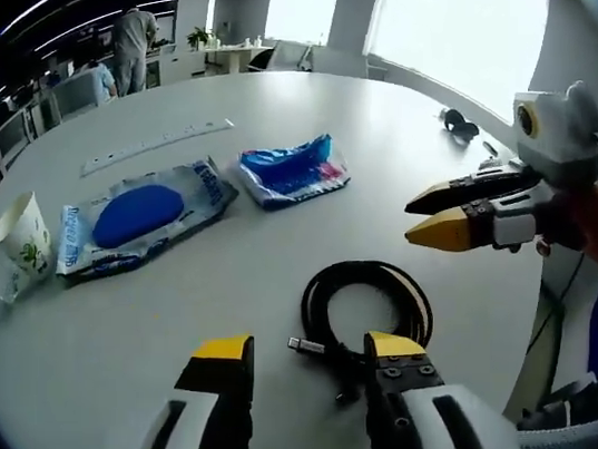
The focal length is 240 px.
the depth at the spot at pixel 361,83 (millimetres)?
1010 mm.
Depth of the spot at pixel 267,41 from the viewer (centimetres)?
322.8 cm.
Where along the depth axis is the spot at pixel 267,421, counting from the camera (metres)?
0.112 m.
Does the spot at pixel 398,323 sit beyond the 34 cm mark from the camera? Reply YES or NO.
NO.
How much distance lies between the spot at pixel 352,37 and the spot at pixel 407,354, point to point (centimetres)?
304.9 cm.
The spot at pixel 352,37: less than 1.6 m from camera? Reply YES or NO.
NO.
